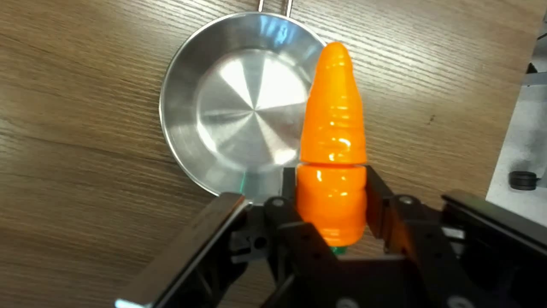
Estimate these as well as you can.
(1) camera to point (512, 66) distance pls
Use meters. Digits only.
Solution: 0.273
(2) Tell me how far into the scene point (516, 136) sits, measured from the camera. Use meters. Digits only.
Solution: 1.035
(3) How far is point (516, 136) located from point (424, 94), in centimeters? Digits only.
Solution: 101.9
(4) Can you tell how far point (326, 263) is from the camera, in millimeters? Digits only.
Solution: 87
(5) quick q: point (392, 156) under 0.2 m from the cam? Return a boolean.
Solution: False
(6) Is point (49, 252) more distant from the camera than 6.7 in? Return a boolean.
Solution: True
